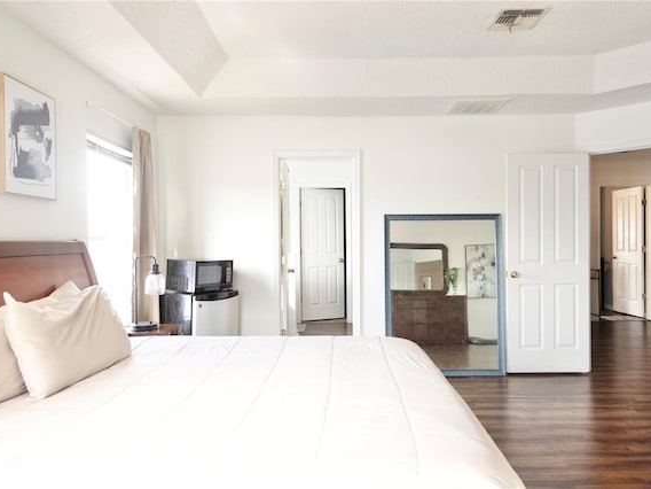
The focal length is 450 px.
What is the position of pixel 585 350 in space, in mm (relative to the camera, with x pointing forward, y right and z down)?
(4051, 2377, 970)

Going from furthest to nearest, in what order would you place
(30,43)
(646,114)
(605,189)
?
(605,189)
(646,114)
(30,43)

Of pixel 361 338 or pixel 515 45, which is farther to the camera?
pixel 515 45

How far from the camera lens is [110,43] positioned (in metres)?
2.62

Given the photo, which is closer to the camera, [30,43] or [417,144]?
[30,43]

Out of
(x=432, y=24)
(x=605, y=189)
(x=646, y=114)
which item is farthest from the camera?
(x=605, y=189)

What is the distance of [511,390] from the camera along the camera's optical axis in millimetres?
3643

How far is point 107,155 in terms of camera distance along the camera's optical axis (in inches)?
128

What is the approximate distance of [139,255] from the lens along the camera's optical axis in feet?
11.0

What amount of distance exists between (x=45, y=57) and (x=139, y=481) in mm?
2456

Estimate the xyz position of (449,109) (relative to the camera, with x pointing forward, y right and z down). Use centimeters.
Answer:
(389, 109, -118)

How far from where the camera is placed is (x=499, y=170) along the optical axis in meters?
4.12

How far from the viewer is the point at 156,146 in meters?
4.10

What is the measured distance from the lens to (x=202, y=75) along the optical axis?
3.40 metres

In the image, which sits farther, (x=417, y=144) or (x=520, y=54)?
(x=417, y=144)

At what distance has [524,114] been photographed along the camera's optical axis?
4.07 metres

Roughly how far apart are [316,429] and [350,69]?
9.79ft

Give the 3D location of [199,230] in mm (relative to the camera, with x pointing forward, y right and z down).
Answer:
(4135, -1152, -132)

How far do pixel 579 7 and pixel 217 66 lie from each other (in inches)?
98.2

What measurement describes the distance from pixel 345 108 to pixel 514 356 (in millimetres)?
2707

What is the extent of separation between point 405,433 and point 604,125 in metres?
3.87

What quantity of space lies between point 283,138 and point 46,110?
2009 mm

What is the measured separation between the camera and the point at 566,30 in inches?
118
